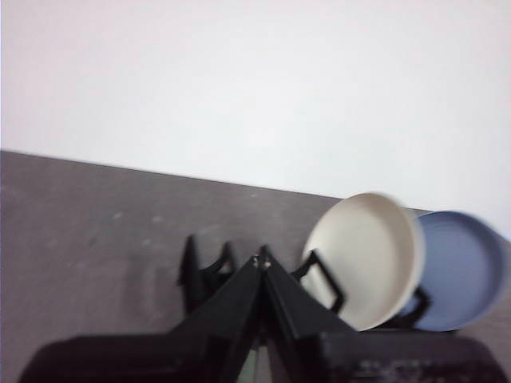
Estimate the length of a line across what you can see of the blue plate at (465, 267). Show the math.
Physical size ≈ 17.7 cm
Edge pixels: (460, 327), (464, 214)
Size in pixels = √((464 - 460)² + (327 - 214)²) = 113 px
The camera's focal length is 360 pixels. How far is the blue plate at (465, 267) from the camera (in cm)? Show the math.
Distance from the camera = focal length · physical size / size in pixels = 360 · 17.7 / 113 = 56.4 cm
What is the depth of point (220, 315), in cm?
8.6
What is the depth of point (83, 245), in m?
0.523
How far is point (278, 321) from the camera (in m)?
0.091
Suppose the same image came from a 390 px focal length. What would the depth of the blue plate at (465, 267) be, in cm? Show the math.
Distance from the camera = focal length · physical size / size in pixels = 390 · 17.7 / 113 = 61.1 cm
